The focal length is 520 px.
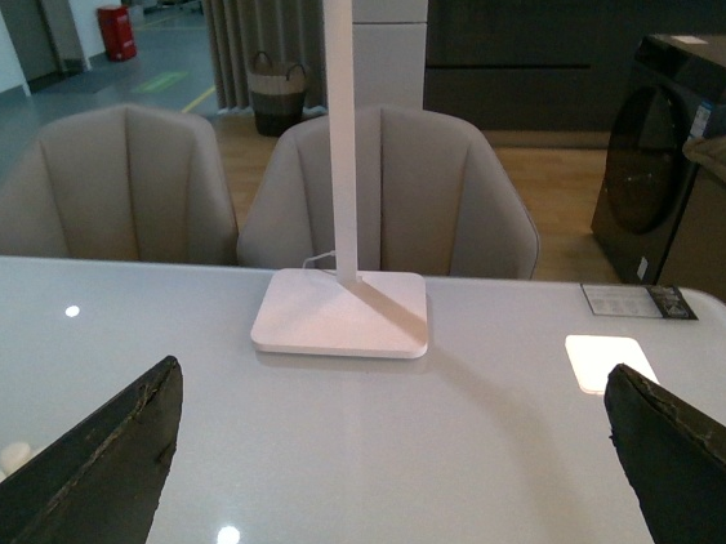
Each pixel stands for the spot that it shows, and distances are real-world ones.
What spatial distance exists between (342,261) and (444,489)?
0.325 meters

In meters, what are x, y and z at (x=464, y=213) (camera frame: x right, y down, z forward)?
(0.178, -0.103, 0.905)

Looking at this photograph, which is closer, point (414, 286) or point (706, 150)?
point (414, 286)

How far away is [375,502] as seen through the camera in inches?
18.83

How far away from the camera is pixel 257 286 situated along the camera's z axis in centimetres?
75.2

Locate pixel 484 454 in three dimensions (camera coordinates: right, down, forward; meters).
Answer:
(0.121, 0.183, 0.519)

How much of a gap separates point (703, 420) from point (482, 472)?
0.458 metres

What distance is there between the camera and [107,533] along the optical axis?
74 millimetres

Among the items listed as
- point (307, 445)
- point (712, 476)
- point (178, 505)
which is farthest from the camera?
point (307, 445)

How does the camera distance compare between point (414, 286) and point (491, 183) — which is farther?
point (491, 183)

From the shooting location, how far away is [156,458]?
8.7 cm

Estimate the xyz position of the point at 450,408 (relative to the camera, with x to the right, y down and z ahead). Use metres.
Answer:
(0.096, 0.150, 0.569)

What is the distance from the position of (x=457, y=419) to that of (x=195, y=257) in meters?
0.605

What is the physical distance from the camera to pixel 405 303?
0.683 meters

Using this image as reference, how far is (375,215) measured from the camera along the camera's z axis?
0.971 meters

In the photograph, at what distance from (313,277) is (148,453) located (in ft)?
2.124

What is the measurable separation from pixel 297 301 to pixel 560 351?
341 mm

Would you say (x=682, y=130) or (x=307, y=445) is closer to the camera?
(x=307, y=445)

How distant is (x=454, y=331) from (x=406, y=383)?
0.366 feet

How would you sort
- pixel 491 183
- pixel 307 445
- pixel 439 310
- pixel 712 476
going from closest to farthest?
pixel 712 476, pixel 307 445, pixel 439 310, pixel 491 183

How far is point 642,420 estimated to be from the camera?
89 mm

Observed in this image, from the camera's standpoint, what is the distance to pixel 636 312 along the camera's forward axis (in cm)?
69.3

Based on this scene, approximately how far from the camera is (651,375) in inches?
23.83
